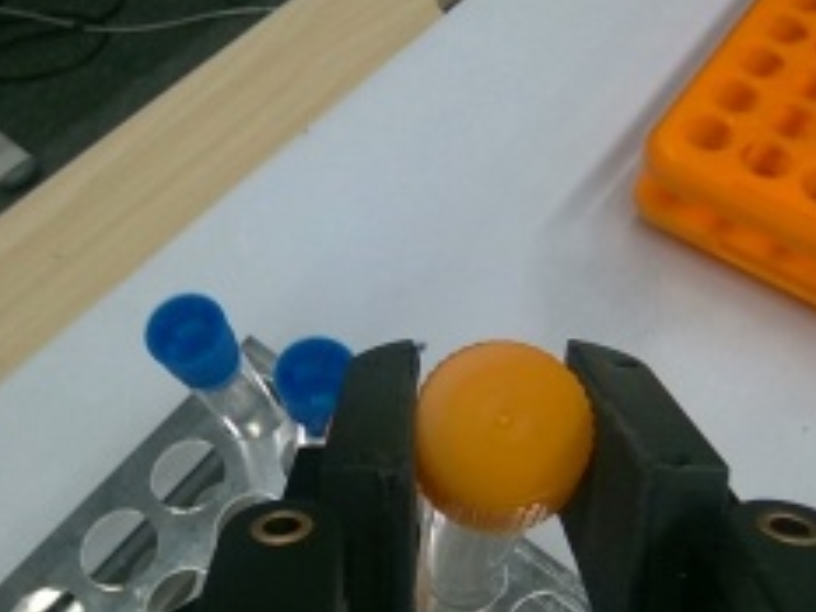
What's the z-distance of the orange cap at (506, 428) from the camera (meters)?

I'd say 0.080 meters.

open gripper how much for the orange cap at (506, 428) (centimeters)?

It measures about 1.9 centimeters.

